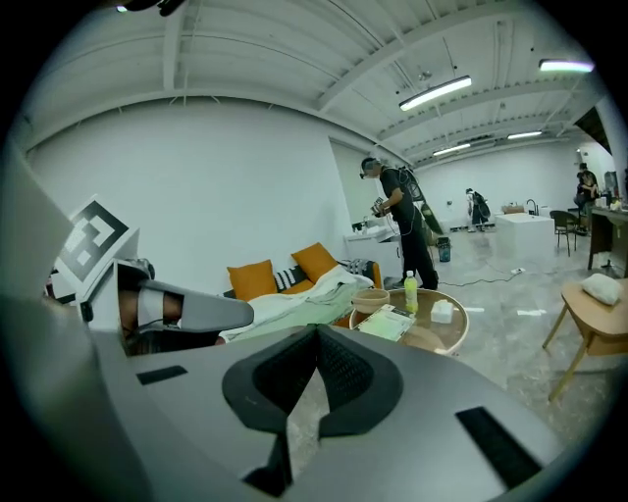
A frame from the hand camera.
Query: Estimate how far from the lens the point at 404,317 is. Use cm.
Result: Approx. 57.1 centimetres.
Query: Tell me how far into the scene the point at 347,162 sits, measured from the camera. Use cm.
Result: Approx. 261.3 centimetres.
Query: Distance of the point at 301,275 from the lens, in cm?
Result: Approx. 152.3 centimetres.
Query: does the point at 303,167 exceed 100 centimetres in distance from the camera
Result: Yes.
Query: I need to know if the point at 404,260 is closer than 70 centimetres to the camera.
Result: No.
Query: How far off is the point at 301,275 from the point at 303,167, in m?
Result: Approx. 1.345 metres.
